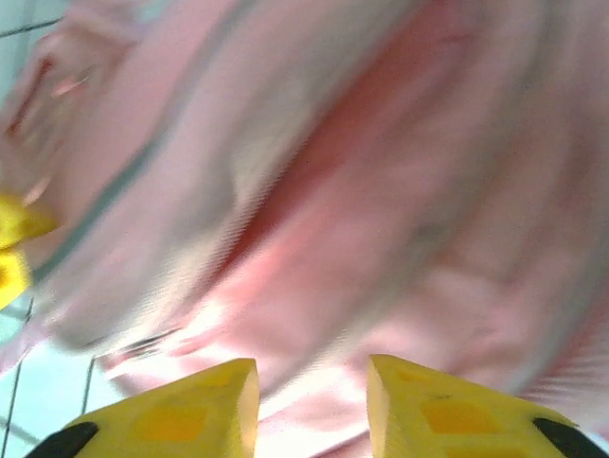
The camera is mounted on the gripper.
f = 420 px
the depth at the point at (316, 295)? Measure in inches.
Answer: 5.8 inches
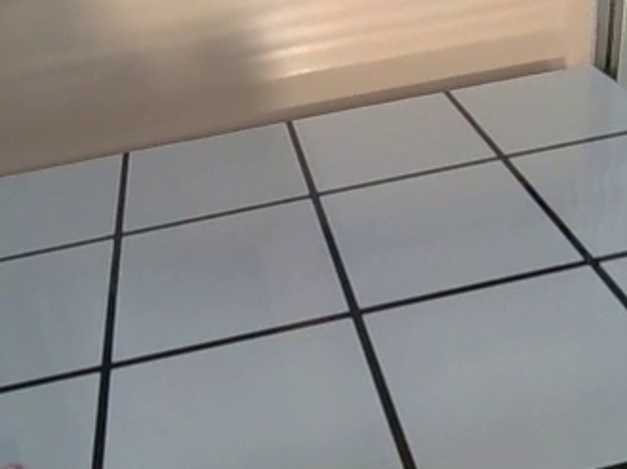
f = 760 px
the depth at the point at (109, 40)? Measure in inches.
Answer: 18.3 inches
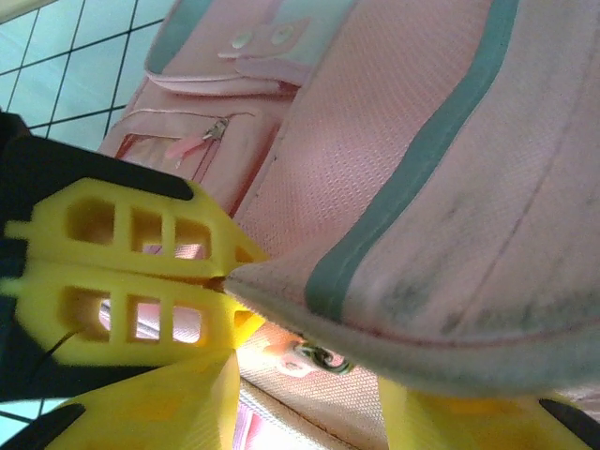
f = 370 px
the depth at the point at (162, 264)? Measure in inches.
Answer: 3.5 inches
